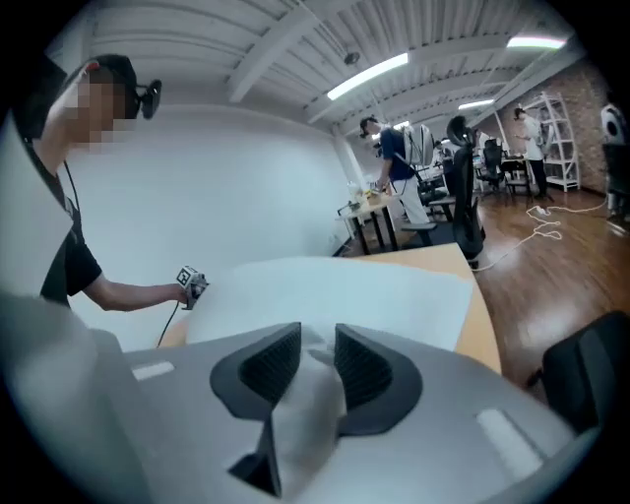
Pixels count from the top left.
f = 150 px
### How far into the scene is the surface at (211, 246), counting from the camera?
Depth: 1.14 m.

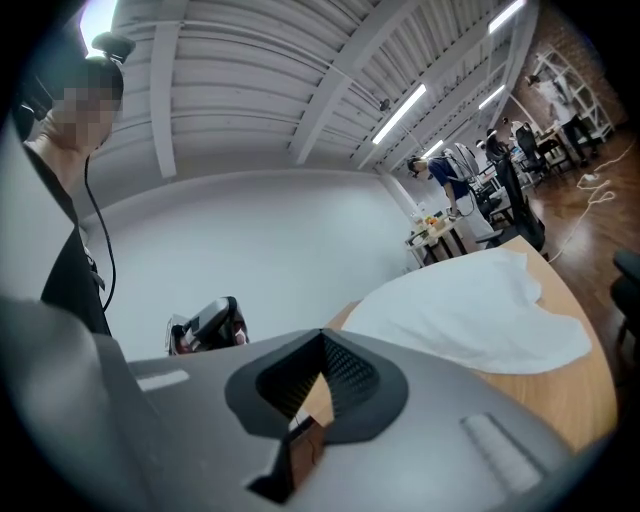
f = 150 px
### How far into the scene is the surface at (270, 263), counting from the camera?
Depth: 1.40 m.

